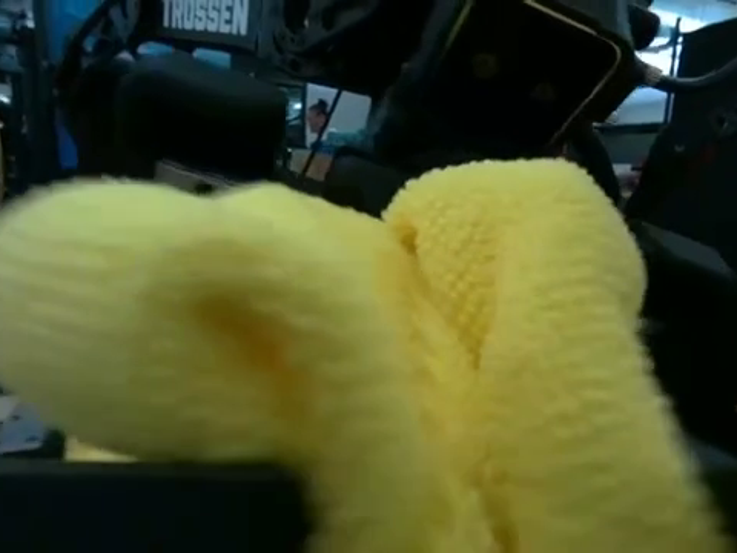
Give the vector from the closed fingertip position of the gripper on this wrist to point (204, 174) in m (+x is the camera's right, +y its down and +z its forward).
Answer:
(-0.064, -0.050, 0.038)

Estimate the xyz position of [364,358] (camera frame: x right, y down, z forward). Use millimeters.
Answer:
(0, 10, 61)

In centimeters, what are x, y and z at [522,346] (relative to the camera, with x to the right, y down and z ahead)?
(1.9, 0.9, 6.1)

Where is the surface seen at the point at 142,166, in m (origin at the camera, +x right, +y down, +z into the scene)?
(-0.064, -0.031, 0.145)

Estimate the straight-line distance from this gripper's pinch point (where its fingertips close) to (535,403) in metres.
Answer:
0.049

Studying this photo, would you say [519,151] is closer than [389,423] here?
No

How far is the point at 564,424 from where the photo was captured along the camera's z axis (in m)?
0.059

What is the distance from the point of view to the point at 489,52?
0.137 m

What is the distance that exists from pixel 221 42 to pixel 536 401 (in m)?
0.257

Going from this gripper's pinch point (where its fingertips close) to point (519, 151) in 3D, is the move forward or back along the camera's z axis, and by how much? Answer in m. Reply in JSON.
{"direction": "forward", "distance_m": 0.046}

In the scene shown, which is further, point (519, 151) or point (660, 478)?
point (519, 151)

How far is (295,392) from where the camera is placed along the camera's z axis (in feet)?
0.199

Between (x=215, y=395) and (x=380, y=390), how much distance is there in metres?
0.019

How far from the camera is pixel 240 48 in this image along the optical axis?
246mm

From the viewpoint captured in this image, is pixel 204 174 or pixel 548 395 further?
pixel 204 174

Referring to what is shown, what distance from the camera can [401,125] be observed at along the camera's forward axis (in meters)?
0.155

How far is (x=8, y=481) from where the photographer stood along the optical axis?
0.037 m

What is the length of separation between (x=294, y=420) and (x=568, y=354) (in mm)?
35

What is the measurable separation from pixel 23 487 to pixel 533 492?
5.1 centimetres

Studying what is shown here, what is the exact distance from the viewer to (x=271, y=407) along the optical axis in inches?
2.40

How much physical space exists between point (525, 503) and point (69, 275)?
0.059 metres

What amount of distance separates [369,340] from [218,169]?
0.103m

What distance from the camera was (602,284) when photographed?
6.4cm

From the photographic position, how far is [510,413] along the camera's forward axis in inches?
2.41
